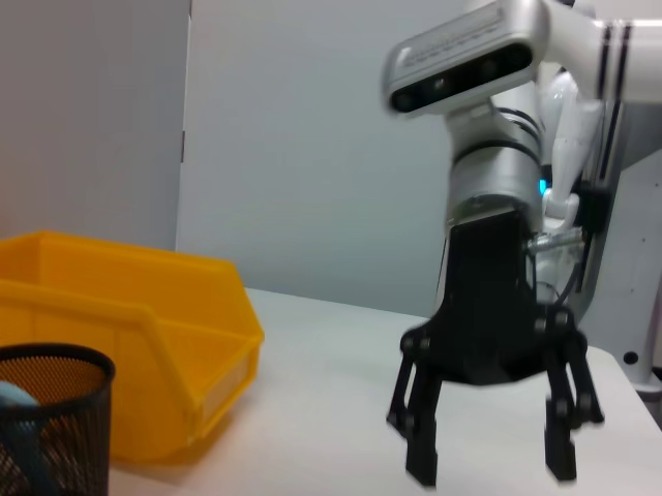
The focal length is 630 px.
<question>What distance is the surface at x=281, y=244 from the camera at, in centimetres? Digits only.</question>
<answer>92.6</answer>
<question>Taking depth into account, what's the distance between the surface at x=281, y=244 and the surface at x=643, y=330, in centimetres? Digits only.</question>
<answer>149.6</answer>
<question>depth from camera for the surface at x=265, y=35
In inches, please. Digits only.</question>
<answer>33.8</answer>
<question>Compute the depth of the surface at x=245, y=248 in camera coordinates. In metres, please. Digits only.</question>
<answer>0.928</answer>
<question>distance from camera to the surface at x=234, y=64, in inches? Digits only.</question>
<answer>34.1</answer>
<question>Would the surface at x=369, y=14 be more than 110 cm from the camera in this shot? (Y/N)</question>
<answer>N</answer>
